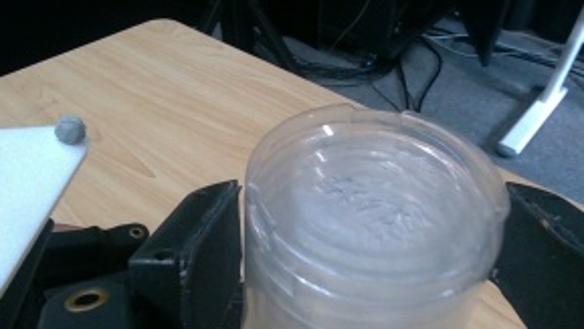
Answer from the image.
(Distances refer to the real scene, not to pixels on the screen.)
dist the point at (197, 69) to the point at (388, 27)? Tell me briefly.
Around 118.2 centimeters, point to point.
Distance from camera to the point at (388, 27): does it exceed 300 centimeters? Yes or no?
no
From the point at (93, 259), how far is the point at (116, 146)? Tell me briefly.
About 25.6 centimeters.
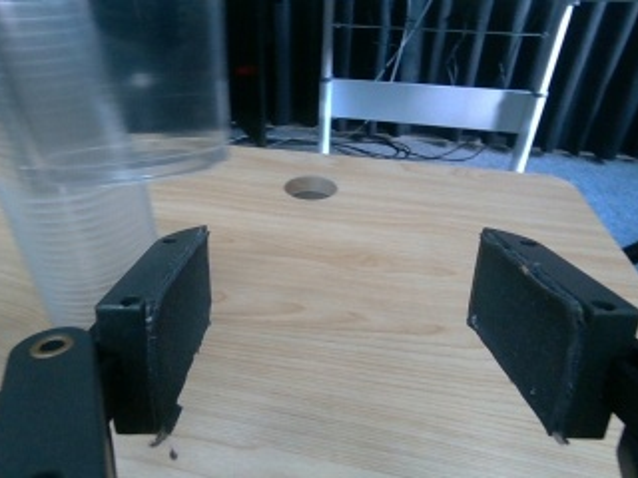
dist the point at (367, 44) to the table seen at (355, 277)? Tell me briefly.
Around 189.1 centimeters, point to point.
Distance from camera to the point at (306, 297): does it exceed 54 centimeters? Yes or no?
no
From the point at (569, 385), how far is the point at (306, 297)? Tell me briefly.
About 21.3 centimeters.
